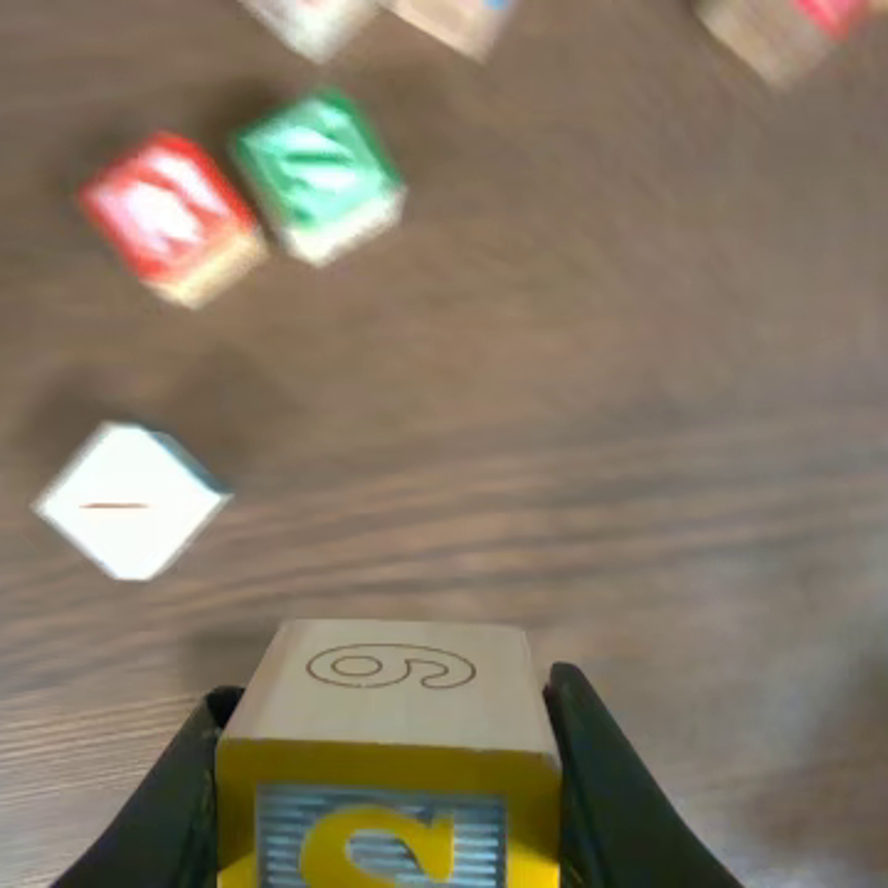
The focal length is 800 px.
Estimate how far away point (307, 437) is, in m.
0.24
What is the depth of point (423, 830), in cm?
7.3
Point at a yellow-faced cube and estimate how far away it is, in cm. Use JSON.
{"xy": [388, 763], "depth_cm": 7.2}
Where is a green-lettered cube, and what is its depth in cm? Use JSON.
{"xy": [321, 176], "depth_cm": 21.4}
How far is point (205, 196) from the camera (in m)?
0.21
